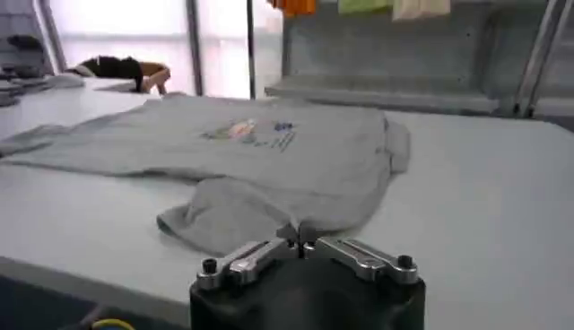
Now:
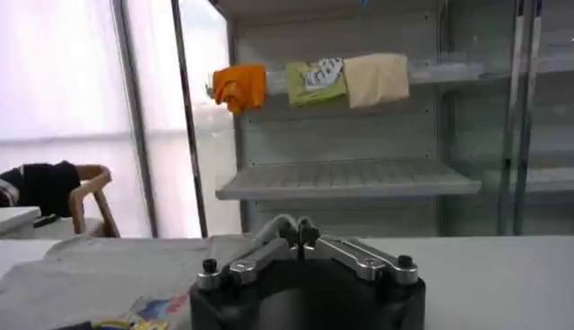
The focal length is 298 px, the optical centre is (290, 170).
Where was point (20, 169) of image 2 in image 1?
[96, 60]
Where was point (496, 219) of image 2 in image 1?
hidden
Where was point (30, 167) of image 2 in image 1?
[104, 59]
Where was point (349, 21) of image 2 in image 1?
out of view
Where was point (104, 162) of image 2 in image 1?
[164, 61]
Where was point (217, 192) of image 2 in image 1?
[266, 89]
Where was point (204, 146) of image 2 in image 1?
hidden
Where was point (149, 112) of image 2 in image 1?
[204, 16]
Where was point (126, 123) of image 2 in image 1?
[184, 29]
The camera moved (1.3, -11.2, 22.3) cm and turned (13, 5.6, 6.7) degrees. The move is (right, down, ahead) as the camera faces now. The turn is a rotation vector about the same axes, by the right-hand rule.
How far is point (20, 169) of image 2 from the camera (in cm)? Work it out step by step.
Same point in image 1: (96, 60)
Lens distortion: small
Corrected for the turn = (96, 60) rotated by (-13, -5.6, -6.7) degrees = (55, 152)
Shift in x = 55 - 20 = 35 px
Pixels from centre = 55 - 290 = -235 px
Depth = (focal length * move right - pixels from centre * move ahead) / shift = (298 * 1.3 - (-235) * 22.3) / 35 = (387.4 - (-5240.5)) / 35 = 5627.9 / 35 = 160.8 cm
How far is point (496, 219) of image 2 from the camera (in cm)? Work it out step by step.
Same point in image 1: hidden, so can't triangulate
Depth by eye ≈ 91.6 cm
